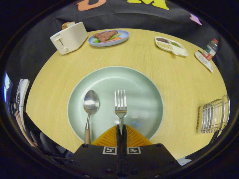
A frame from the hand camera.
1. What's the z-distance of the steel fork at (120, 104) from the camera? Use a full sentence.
The estimated depth of the steel fork at (120, 104) from the camera is 16.6 centimetres.
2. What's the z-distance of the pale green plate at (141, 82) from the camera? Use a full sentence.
The estimated depth of the pale green plate at (141, 82) from the camera is 18.2 centimetres.
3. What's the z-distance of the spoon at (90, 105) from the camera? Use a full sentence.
The estimated depth of the spoon at (90, 105) from the camera is 16.6 centimetres.
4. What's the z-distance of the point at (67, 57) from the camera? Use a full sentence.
The estimated depth of the point at (67, 57) from the camera is 29.9 centimetres.
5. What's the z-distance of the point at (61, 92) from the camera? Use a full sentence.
The estimated depth of the point at (61, 92) from the camera is 20.4 centimetres.
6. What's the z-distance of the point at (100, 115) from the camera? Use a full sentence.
The estimated depth of the point at (100, 115) from the camera is 16.3 centimetres.
